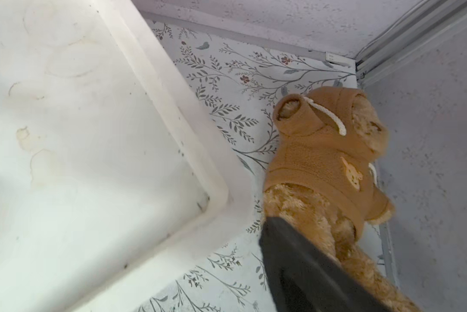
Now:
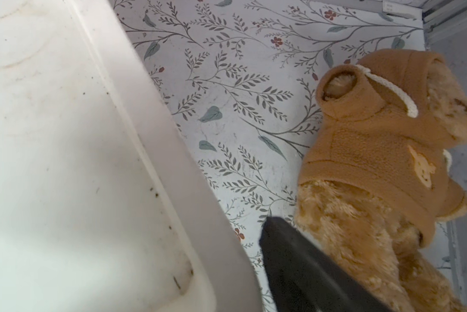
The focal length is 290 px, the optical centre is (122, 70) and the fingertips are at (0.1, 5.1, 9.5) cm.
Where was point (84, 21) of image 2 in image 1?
[139, 46]
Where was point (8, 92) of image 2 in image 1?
[79, 92]
